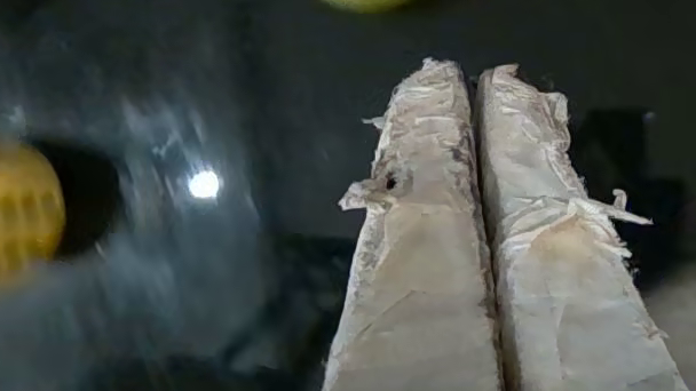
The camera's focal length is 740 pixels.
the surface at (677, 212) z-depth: 10.0 in.
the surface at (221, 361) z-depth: 12.5 in.
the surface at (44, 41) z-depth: 13.6 in.
